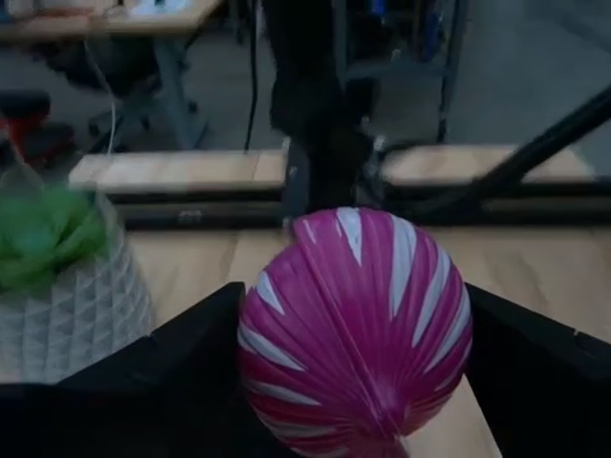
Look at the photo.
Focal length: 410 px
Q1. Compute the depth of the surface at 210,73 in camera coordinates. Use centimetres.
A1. around 305.0 centimetres

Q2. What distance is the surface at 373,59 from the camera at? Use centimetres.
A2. around 232.3 centimetres

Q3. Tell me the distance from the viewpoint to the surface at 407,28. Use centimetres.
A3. around 256.1 centimetres

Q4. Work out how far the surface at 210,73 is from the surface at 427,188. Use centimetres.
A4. around 285.3 centimetres

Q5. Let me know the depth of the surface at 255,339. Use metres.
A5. around 0.075 metres

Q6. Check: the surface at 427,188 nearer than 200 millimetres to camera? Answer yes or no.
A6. no

